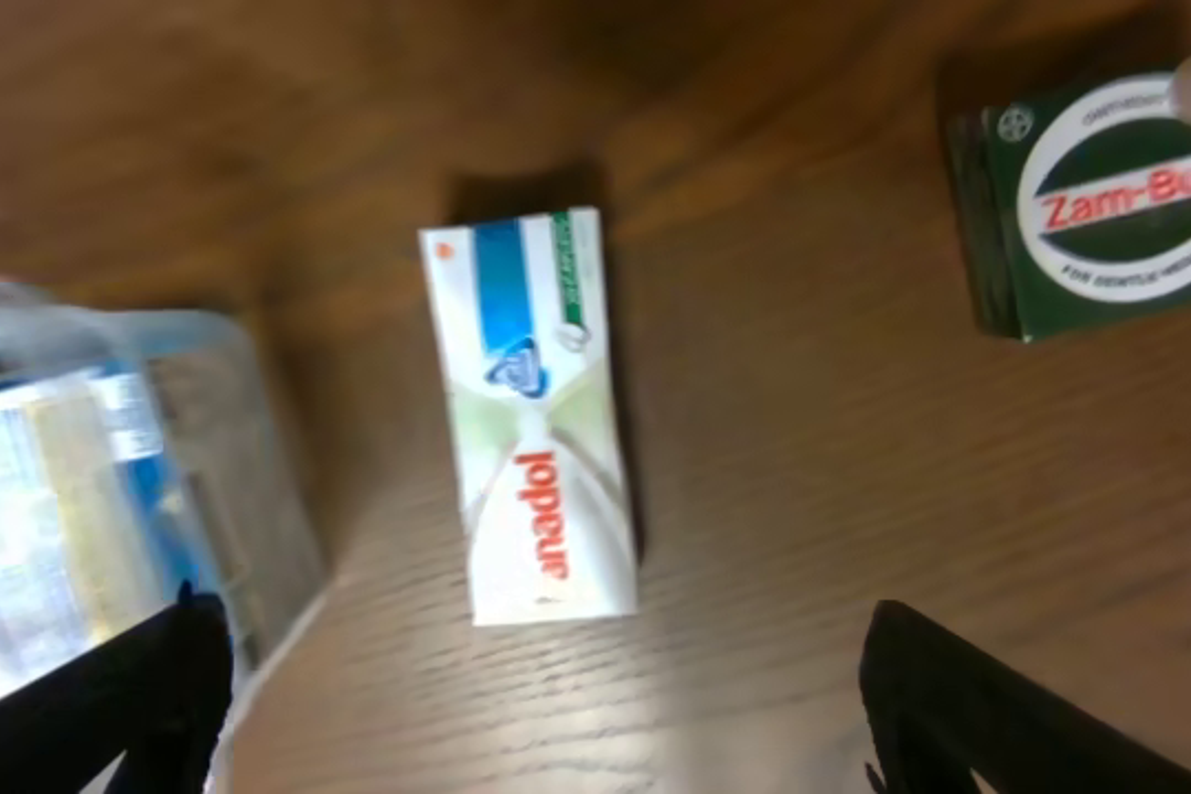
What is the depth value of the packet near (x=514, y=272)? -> 0.20 meters
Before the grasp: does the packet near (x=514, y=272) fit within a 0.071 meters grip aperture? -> yes
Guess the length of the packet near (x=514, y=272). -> 0.12 meters
